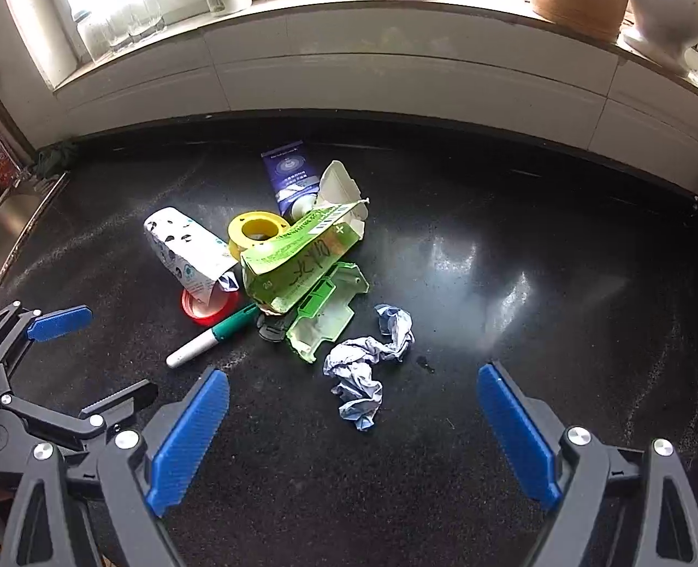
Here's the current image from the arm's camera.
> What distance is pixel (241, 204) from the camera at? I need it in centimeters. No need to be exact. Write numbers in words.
Thirty-five centimetres.
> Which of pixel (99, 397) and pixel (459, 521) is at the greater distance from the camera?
Pixel (99, 397).
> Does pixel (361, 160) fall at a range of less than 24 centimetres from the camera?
No.
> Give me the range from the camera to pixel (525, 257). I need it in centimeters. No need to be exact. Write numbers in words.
Twenty-seven centimetres.
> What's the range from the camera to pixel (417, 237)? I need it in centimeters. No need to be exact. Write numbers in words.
Thirty centimetres.
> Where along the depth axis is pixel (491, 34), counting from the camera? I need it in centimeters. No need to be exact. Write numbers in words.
Twenty-two centimetres.
